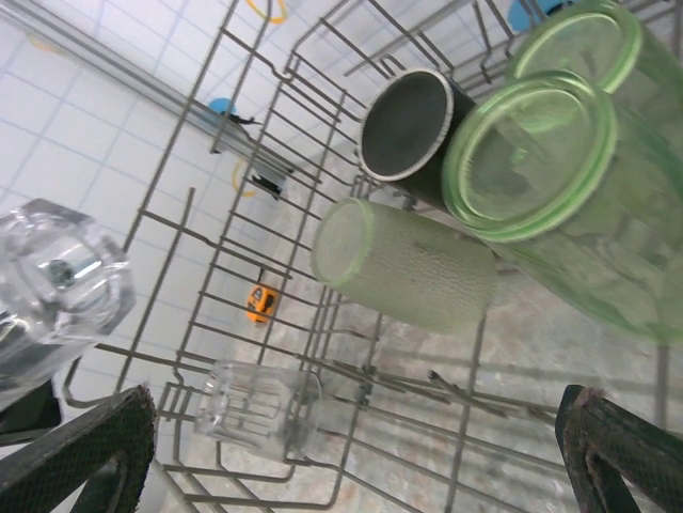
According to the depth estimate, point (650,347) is 24.0 centimetres from the camera.
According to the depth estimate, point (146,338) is 69.7 centimetres from the camera.
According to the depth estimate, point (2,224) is 16.0 centimetres from the camera.
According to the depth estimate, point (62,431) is 7.1 centimetres from the camera.
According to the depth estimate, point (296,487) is 42.1 centimetres from the camera.
